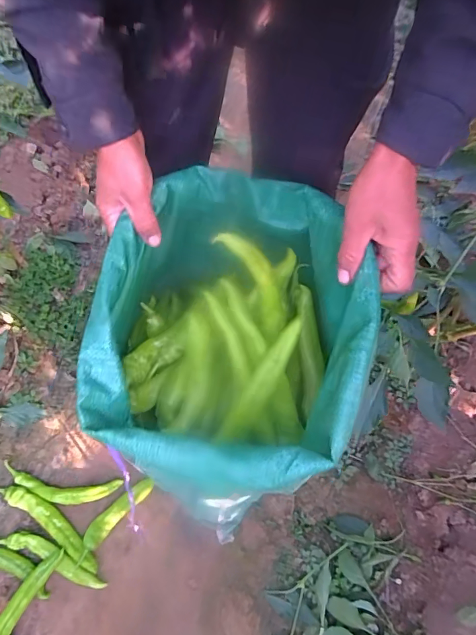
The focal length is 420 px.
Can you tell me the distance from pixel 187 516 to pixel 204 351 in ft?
1.596

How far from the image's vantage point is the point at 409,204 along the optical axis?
0.414 metres

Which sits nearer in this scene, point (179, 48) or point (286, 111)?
point (179, 48)

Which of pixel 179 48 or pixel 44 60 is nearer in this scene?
pixel 44 60

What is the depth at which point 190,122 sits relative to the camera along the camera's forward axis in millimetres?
598

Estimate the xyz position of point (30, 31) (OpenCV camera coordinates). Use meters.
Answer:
(-0.190, -0.261, 0.395)

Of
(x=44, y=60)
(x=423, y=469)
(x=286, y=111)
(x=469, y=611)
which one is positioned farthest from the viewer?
(x=423, y=469)

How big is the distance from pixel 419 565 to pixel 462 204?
0.942m

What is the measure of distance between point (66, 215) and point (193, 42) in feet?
2.753

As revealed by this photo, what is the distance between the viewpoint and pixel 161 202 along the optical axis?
522 millimetres

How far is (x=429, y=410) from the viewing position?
0.598m

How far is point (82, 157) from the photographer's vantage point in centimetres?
133.0

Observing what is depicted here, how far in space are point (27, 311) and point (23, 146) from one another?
558 millimetres

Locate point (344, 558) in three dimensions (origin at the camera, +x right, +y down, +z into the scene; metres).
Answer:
(0.201, 0.457, 0.787)

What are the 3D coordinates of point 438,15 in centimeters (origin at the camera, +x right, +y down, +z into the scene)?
(16.9, -25.4, 36.9)

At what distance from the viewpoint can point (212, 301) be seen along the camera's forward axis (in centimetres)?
49.7

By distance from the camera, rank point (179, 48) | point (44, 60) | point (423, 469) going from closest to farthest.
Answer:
point (44, 60)
point (179, 48)
point (423, 469)

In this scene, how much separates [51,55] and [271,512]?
0.823 metres

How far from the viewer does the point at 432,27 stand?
0.374 meters

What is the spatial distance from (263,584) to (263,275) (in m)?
0.644

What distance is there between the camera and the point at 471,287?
0.613m

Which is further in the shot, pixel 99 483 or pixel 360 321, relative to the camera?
pixel 99 483

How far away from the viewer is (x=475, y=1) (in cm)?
35.0
